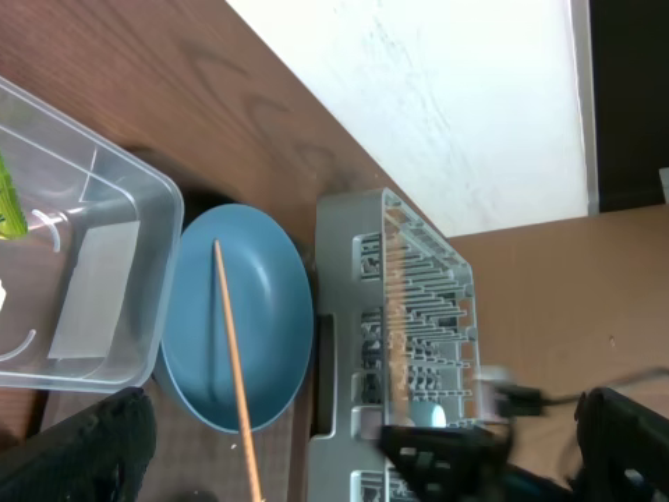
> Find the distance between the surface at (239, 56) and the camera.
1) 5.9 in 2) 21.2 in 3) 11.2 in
2
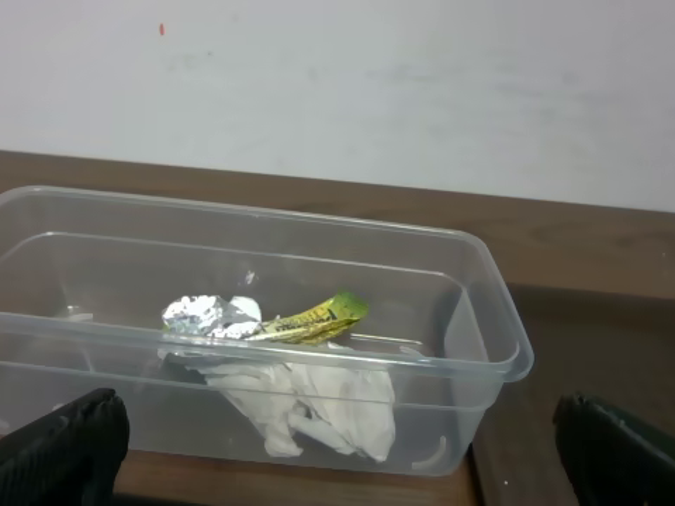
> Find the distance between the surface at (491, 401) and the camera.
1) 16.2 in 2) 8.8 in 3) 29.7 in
2
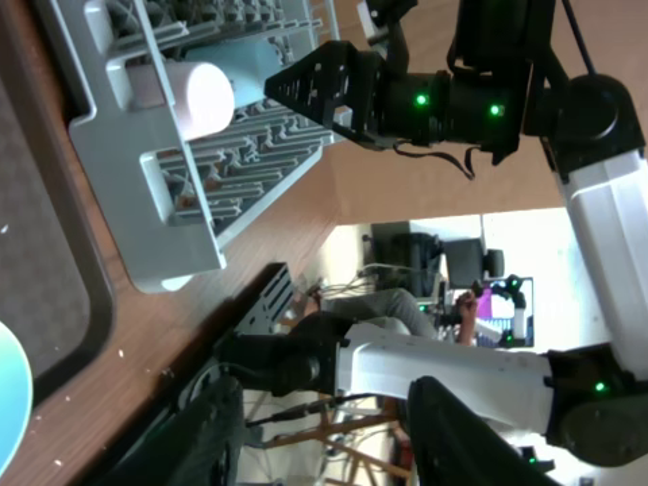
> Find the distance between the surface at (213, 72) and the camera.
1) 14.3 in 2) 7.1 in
1
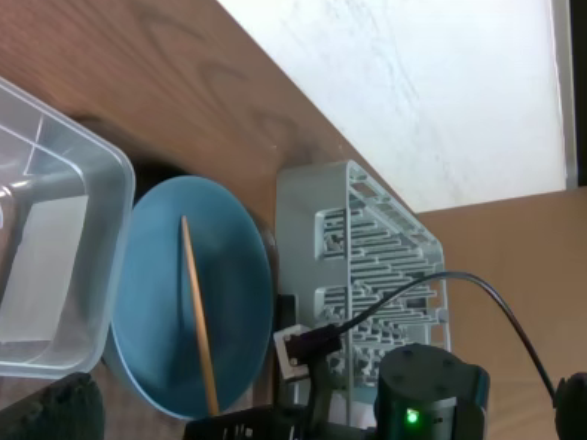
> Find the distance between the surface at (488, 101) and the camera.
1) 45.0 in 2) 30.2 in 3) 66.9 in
2
